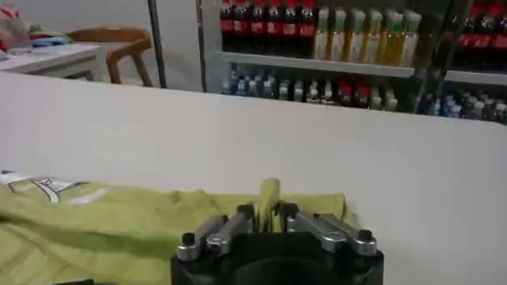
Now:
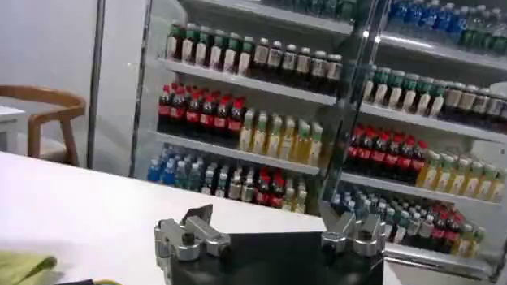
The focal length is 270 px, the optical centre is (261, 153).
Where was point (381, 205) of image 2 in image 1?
[499, 106]
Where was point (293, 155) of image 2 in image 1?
[381, 56]
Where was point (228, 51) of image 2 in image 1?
out of view
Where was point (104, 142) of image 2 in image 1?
[173, 74]
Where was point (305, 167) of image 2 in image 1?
[395, 70]
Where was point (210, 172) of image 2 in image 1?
[284, 89]
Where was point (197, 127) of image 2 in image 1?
[265, 39]
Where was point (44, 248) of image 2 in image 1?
[142, 166]
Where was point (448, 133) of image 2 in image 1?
out of view
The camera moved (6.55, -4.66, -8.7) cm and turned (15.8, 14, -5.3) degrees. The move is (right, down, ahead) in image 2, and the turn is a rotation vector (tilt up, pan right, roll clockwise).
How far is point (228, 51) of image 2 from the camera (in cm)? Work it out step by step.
Match in image 1: out of view, so can't triangulate
Depth by eye: about 129.2 cm
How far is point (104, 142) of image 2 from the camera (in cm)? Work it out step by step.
Match in image 1: (173, 74)
Lens distortion: small
Corrected for the turn = (173, 74) rotated by (-15.8, -14, 5.3) degrees = (103, 135)
Disparity in y = 135 - 142 = -7 px, too small to triangulate
Depth by eye: about 200.5 cm
